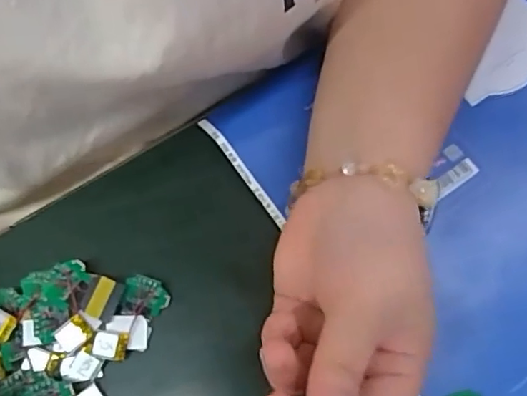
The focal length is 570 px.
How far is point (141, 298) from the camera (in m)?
0.31
